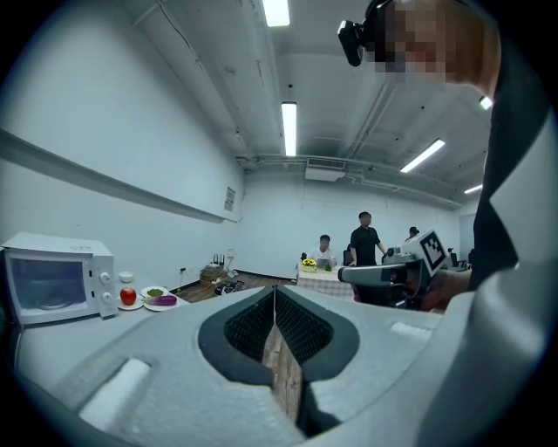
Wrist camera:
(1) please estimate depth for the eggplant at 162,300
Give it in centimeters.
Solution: 45.5 cm
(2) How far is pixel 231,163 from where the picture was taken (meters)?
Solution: 2.961 m
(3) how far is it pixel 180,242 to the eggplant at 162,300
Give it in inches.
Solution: 68.3 in
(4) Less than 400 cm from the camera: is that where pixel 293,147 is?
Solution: yes
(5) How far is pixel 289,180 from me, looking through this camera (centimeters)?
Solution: 369.8 cm
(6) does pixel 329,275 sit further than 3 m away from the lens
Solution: no
